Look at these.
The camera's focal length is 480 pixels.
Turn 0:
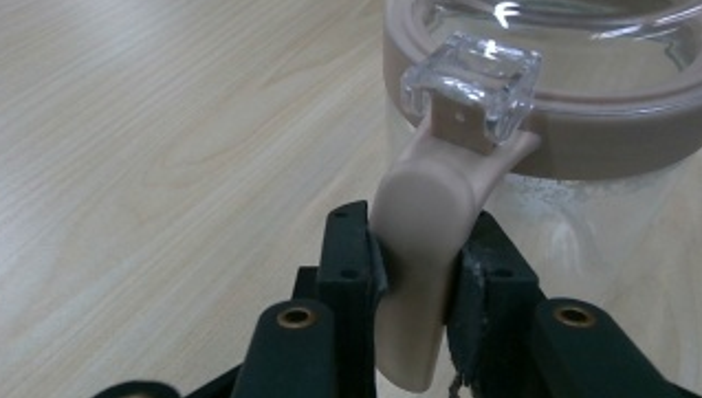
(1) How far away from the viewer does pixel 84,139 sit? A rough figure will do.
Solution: 0.23 m
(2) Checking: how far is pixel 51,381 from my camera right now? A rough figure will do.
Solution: 0.15 m
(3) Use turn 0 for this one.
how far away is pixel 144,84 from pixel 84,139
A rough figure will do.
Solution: 0.05 m
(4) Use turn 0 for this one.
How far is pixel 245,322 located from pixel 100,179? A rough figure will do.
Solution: 0.10 m
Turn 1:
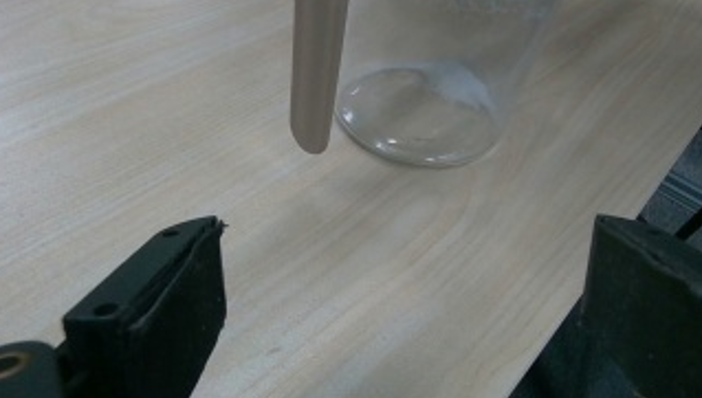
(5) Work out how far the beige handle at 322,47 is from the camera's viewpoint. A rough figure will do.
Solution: 0.14 m
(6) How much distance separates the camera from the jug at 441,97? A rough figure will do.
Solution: 0.17 m
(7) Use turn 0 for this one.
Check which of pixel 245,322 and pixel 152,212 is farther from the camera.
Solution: pixel 152,212
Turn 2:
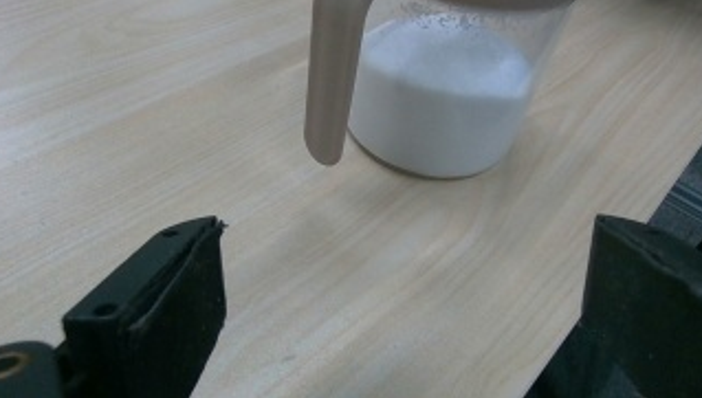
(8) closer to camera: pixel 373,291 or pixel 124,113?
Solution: pixel 373,291
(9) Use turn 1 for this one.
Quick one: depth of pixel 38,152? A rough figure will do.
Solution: 0.18 m
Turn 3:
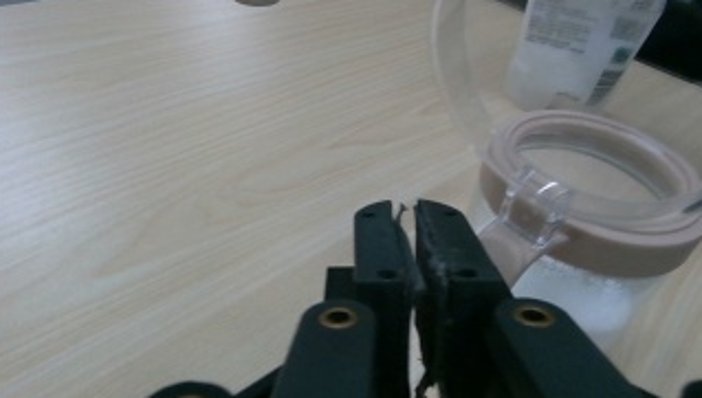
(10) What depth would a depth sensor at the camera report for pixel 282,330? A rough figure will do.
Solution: 0.21 m
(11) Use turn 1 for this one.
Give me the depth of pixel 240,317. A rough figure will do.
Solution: 0.15 m
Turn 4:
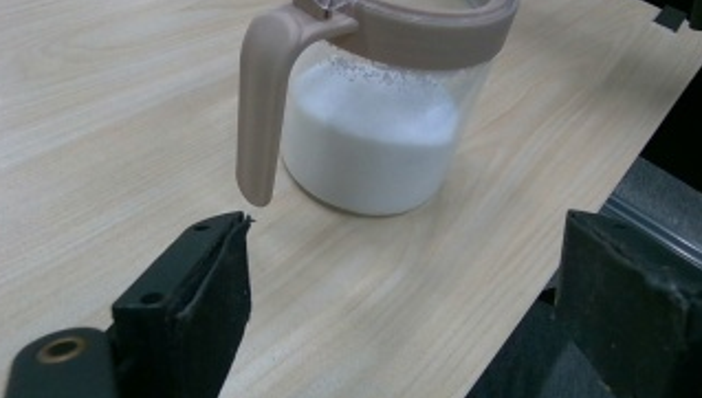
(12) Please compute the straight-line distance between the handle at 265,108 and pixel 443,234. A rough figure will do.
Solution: 0.10 m
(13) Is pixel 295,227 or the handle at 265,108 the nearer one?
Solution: the handle at 265,108
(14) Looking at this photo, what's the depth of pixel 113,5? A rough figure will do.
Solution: 0.28 m
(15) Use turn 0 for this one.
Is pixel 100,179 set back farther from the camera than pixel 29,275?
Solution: yes
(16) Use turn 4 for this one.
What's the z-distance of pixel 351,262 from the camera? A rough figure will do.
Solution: 0.19 m
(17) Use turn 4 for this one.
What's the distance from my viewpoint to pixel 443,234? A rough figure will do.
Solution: 0.21 m
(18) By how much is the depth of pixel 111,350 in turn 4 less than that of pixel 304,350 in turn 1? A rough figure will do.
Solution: 0.08 m
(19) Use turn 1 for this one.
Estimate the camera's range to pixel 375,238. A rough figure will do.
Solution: 0.17 m
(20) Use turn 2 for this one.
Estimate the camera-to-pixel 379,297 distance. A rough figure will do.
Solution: 0.16 m
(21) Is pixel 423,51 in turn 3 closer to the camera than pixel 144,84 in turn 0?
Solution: no
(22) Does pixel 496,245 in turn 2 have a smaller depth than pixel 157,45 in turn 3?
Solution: yes
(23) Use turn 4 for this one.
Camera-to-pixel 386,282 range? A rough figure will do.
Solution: 0.19 m
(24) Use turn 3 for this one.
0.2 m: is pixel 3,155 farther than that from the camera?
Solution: yes
